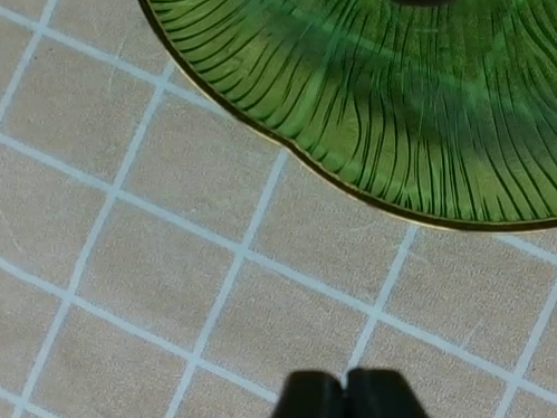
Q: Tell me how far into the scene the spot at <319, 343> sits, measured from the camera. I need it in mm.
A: 335 mm.
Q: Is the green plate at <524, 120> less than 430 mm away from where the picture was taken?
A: Yes.
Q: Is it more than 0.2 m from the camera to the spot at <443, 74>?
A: Yes.
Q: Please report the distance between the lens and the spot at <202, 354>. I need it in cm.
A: 34.2 cm.
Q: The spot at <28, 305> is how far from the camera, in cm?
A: 35.3 cm.
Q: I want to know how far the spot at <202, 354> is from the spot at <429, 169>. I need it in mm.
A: 100 mm.
